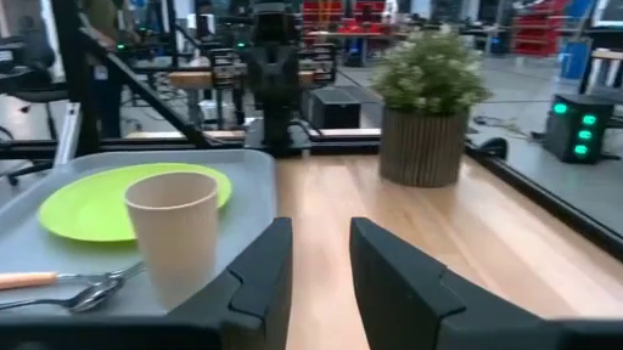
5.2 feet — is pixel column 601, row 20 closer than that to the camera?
no

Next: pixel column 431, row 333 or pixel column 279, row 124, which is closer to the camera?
Pretty sure it's pixel column 431, row 333.

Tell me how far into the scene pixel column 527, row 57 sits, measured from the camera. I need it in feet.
Its depth is about 15.8 feet.

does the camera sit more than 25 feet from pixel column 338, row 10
no

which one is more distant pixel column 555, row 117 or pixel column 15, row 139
That's pixel column 555, row 117.

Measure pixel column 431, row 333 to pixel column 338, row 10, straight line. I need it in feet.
The distance is about 16.3 feet.

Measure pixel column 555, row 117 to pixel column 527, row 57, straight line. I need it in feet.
Approximately 5.9 feet.

